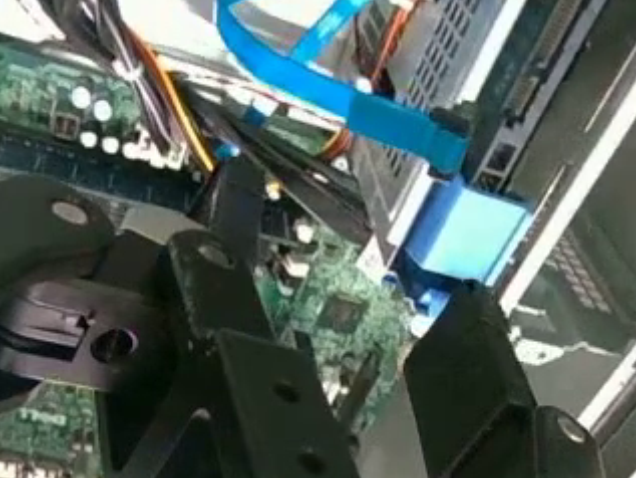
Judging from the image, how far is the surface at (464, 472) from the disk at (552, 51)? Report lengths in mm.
Best guess: 113 mm.
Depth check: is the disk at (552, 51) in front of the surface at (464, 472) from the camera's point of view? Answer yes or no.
no
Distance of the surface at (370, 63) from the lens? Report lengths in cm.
It's roughly 28.4 cm from the lens.
